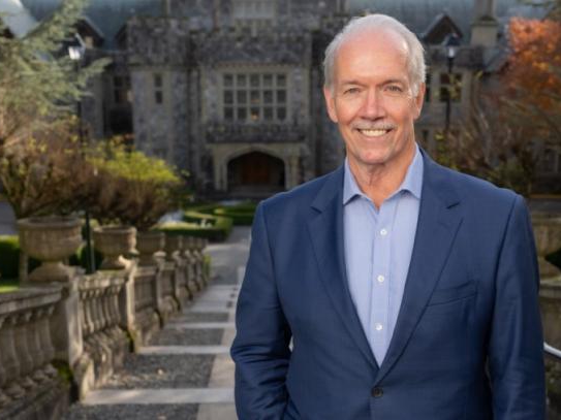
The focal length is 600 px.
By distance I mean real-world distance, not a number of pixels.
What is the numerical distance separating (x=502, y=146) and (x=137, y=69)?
20977 millimetres

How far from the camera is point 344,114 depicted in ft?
6.14

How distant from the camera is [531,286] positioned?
1782mm

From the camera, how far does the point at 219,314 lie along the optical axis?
10440 mm

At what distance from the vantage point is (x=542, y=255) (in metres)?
6.07

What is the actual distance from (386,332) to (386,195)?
1.43ft

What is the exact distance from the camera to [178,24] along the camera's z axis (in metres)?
27.5

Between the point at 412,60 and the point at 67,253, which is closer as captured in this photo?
the point at 412,60

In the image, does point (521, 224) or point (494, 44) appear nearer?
point (521, 224)

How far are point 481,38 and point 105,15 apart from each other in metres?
20.0

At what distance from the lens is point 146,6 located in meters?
33.8

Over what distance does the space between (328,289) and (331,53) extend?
743 millimetres

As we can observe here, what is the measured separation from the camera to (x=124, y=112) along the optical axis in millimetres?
31918

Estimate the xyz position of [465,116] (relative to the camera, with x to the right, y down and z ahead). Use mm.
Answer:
(6506, -3307, 21012)

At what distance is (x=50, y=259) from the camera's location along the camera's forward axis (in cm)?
564

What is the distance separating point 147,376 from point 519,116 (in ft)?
27.6

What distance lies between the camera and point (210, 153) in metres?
28.1

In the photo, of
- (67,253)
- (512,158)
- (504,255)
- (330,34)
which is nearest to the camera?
(504,255)

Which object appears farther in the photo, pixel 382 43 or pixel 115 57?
pixel 115 57

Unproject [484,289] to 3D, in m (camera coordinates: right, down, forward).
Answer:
(0.61, 0.24, 1.78)

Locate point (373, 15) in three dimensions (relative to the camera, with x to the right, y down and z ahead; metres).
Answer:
(0.28, -0.59, 1.83)

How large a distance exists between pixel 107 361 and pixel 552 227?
15.3ft

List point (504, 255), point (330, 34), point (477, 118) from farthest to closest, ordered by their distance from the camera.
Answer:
1. point (330, 34)
2. point (477, 118)
3. point (504, 255)
